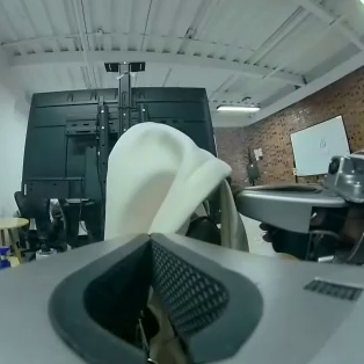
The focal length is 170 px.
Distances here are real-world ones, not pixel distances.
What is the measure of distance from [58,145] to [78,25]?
187.8 centimetres

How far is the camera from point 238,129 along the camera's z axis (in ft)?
19.408

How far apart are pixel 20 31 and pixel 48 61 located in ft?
2.151

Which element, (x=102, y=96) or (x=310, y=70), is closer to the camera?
(x=102, y=96)

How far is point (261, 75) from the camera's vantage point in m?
3.348

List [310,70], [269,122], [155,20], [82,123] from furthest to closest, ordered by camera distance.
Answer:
[269,122] → [310,70] → [155,20] → [82,123]

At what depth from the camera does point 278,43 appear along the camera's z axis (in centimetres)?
251.7

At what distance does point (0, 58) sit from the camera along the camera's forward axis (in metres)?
1.349

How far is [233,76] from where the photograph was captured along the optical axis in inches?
142.00

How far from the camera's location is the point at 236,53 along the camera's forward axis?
2821 mm

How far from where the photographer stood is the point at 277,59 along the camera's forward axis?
3.042 metres

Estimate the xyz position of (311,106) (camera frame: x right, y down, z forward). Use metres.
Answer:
(3.466, -1.804, 3.890)

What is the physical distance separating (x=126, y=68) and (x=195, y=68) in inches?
94.81

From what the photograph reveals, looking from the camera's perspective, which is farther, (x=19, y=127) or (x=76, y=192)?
(x=19, y=127)

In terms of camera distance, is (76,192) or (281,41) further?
(281,41)

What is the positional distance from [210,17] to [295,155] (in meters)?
3.624

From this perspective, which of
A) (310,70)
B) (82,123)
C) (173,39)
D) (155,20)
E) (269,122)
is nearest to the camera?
(82,123)

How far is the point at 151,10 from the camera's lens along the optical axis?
160.4 centimetres

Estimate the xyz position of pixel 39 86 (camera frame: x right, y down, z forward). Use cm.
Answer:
(-300.3, -195.0, 260.1)

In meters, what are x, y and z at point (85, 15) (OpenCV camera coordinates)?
(-1.222, -2.168, 1.426)

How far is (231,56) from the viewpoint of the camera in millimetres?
2888

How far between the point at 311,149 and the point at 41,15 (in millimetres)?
5533

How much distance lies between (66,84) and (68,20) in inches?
66.78
